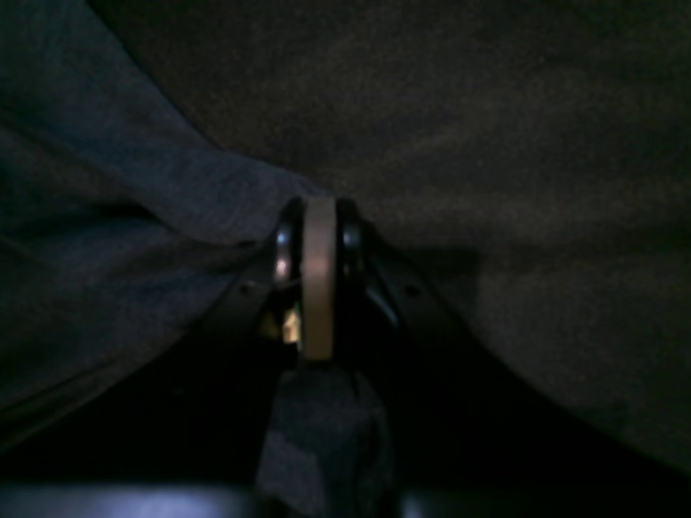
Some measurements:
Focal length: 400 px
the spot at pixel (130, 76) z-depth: 15 centimetres
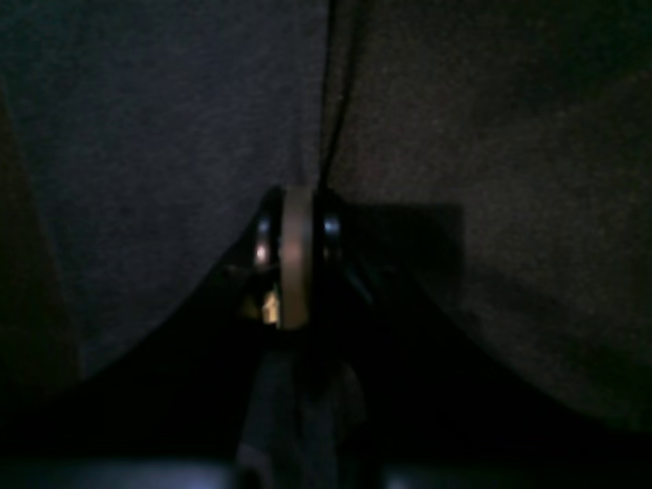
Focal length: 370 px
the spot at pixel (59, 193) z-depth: 13 centimetres
